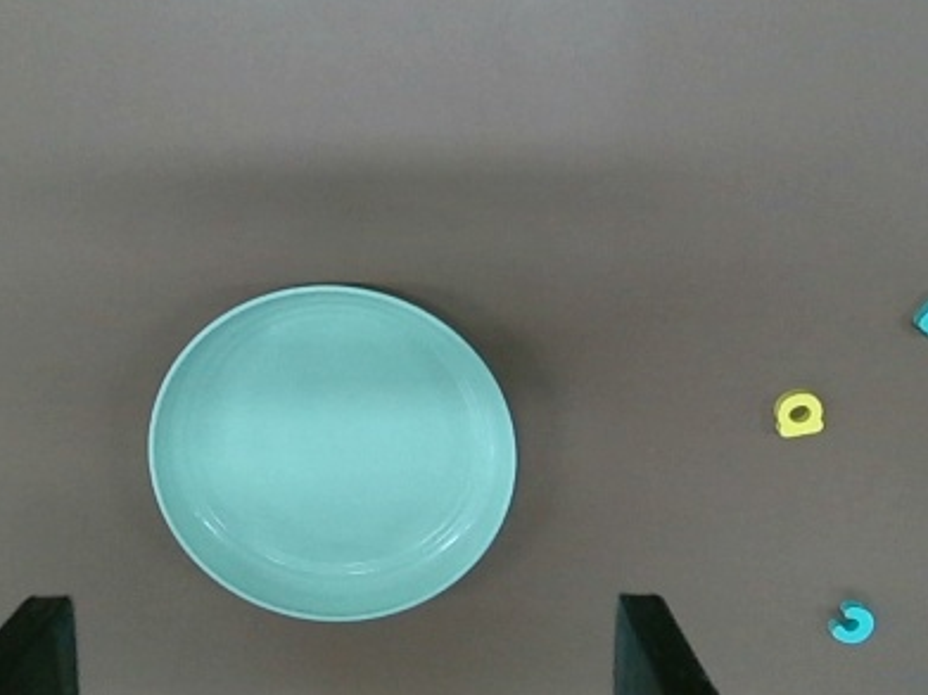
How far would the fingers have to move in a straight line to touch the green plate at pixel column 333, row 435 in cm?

approximately 35.1 centimetres

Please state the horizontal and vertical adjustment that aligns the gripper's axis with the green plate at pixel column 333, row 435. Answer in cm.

left by 3.1 centimetres / down by 6.1 centimetres

